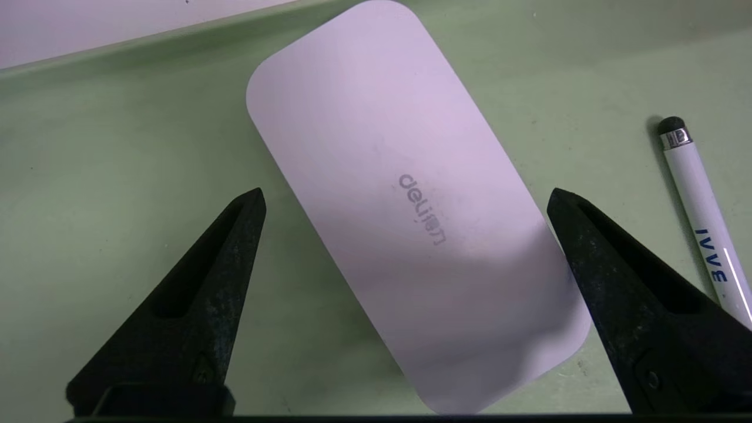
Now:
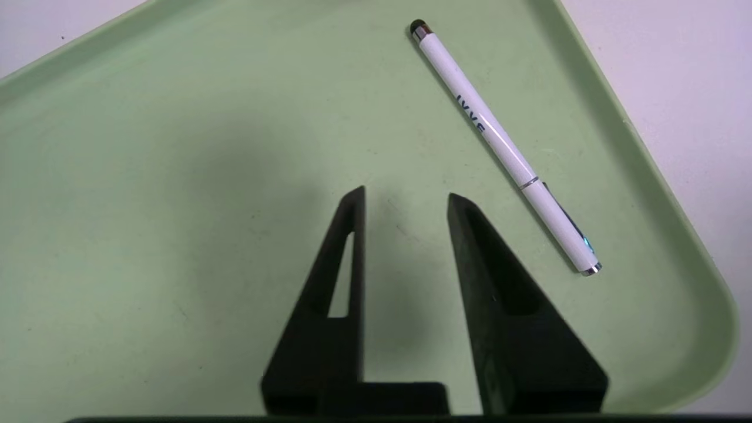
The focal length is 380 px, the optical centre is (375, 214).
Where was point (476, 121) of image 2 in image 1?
[716, 267]
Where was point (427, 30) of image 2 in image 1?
[688, 137]
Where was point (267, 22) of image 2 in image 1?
[475, 61]
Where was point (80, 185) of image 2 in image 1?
[179, 211]
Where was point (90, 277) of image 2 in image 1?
hidden
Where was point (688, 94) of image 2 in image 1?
out of view
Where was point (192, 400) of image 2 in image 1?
out of view
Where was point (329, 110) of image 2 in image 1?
hidden
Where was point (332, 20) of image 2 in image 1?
[560, 84]
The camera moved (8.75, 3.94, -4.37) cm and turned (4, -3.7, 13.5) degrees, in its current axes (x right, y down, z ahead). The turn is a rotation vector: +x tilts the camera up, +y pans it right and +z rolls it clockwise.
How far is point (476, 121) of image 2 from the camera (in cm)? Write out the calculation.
In image 1: (716, 267)
Lens distortion: small
Corrected for the turn = (716, 267) rotated by (-4, 3.7, -13.5) degrees = (771, 208)
Disparity in x = 771 − 476 = 295 px
Pixels from centre = 771 − 375 = 396 px
Depth = (focal length × move right − pixels from centre × move ahead) ÷ disparity = (380 × 8.75 − 396 × (-4.37)) ÷ 295 = (3325 − (-1730.52)) ÷ 295 = 5055.52 ÷ 295 = 17.1 cm
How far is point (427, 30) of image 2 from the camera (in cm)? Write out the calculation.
In image 1: (688, 137)
Lens distortion: small
Corrected for the turn = (688, 137) rotated by (-4, 3.7, -13.5) degrees = (700, 85)
Disparity in x = 700 − 427 = 273 px
Pixels from centre = 700 − 375 = 325 px
Depth = (focal length × move right − pixels from centre × move ahead) ÷ disparity = (380 × 8.75 − 325 × (-4.37)) ÷ 273 = (3325 − (-1420.25)) ÷ 273 = 4745.25 ÷ 273 = 17.4 cm
